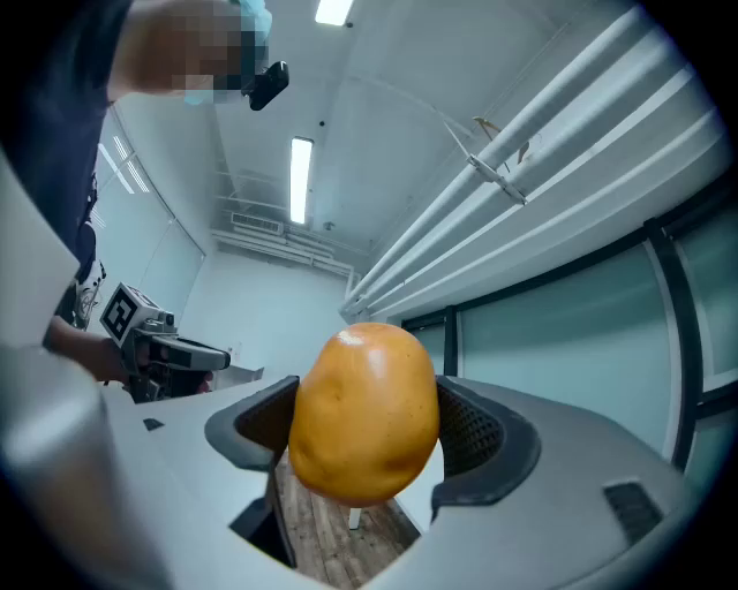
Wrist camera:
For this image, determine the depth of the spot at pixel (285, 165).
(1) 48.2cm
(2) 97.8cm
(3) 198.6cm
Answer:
(3)
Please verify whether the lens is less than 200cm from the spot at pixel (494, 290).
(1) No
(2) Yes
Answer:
(2)
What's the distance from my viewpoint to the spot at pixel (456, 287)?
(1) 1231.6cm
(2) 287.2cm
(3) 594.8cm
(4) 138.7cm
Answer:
(4)
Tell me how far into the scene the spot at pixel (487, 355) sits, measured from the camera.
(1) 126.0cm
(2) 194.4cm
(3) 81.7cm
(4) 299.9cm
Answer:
(1)
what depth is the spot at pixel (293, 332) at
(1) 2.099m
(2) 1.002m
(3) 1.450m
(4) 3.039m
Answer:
(4)
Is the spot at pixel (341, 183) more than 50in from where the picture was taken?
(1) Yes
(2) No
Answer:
(1)
